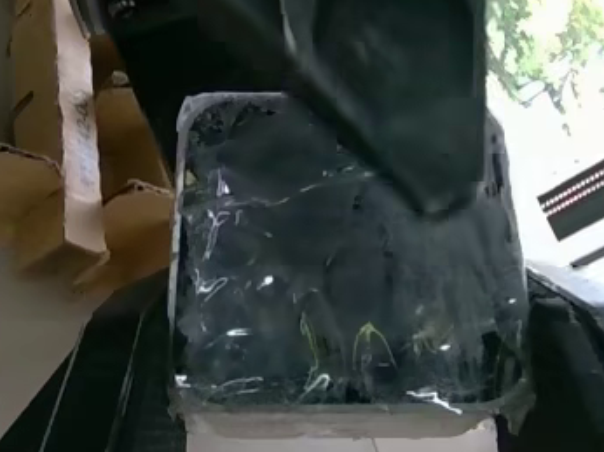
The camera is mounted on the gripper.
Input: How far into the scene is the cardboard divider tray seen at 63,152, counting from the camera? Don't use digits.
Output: Twenty-three centimetres.
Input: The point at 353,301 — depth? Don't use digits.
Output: Eight centimetres.
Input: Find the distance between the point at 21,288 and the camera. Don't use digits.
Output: Twenty-four centimetres.
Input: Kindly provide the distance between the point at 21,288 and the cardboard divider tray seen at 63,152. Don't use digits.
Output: Five centimetres.
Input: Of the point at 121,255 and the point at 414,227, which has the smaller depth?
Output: The point at 414,227.
